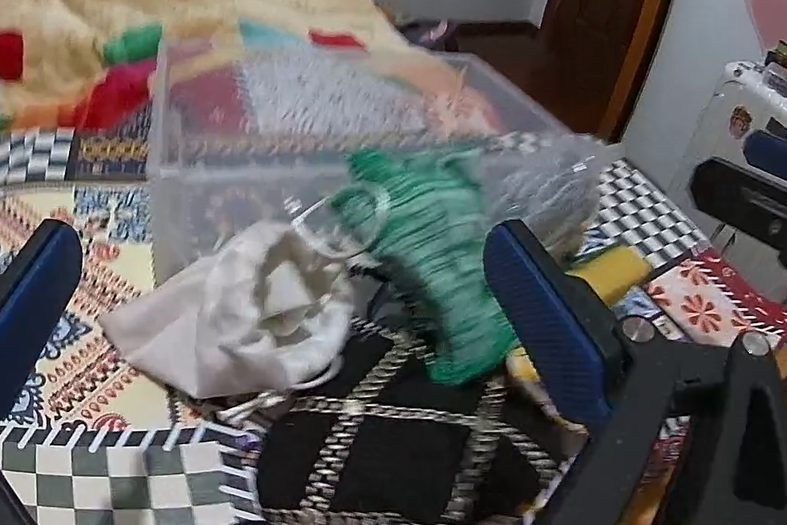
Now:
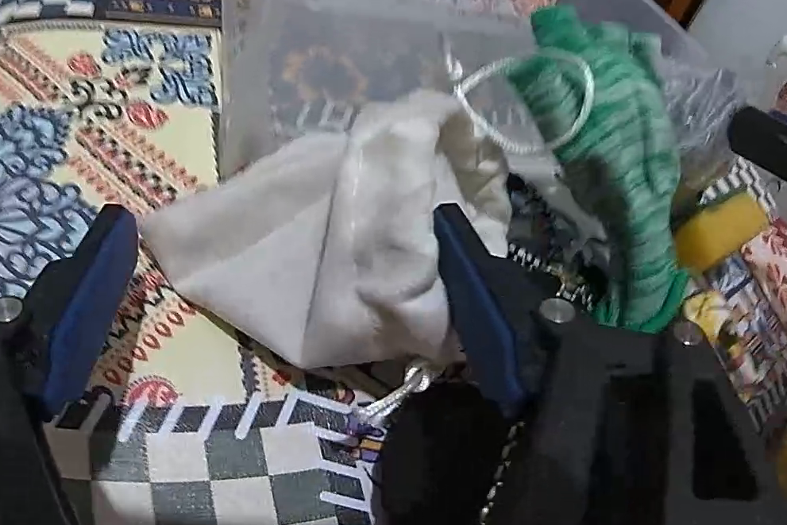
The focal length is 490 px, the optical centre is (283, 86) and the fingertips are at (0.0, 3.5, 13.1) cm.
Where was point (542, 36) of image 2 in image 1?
[357, 173]
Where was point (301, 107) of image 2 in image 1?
[217, 237]
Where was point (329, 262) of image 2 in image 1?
[201, 328]
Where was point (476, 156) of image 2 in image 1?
[316, 261]
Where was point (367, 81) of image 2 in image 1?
[272, 209]
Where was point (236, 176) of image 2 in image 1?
[159, 287]
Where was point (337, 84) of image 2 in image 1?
[246, 216]
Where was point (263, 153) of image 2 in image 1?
[178, 271]
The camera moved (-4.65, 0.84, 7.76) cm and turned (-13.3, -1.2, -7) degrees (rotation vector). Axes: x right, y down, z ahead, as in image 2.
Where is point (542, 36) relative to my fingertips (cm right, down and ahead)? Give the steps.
In image 1: (357, 173)
Lens distortion: too large to triangulate
Depth ~ 13.7 cm
Right of the camera ~ 8.1 cm
Down from the camera ~ -1.5 cm
From the fingertips = (right, down, depth) - fingertips = (8.1, -1.5, 13.7) - (0.0, 3.5, 13.1) = (8.1, -5.0, 0.6) cm
Between the fingers? no
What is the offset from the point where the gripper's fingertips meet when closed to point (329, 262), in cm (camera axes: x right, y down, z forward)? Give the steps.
In image 1: (201, 328)
Lens distortion: too large to triangulate
Depth ~ 10.5 cm
Right of the camera ~ 1.0 cm
Down from the camera ~ 4.0 cm
From the fingertips = (right, down, depth) - fingertips = (1.0, 4.0, 10.5) - (0.0, 3.5, 13.1) = (1.0, 0.5, -2.6) cm
Between the fingers? maybe
